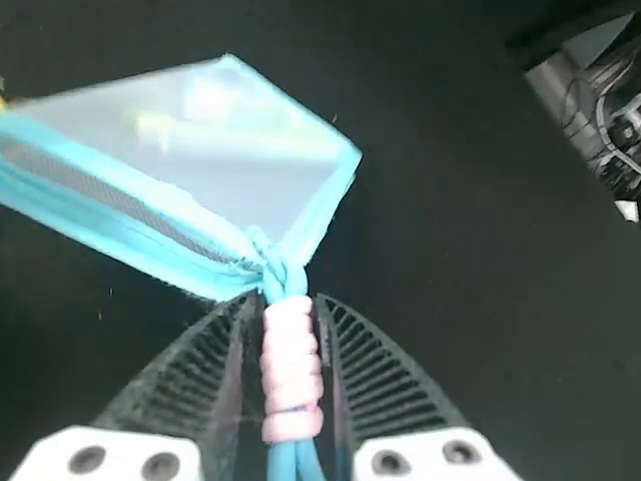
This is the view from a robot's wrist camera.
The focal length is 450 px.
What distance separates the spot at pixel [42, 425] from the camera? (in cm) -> 26.1 cm.
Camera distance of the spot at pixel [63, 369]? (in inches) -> 10.6 in.
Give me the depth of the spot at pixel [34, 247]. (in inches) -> 10.9 in.
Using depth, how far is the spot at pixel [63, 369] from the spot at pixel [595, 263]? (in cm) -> 41.5 cm.
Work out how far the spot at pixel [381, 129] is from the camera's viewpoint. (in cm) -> 36.1 cm.
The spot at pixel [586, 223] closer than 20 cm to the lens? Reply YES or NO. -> NO.
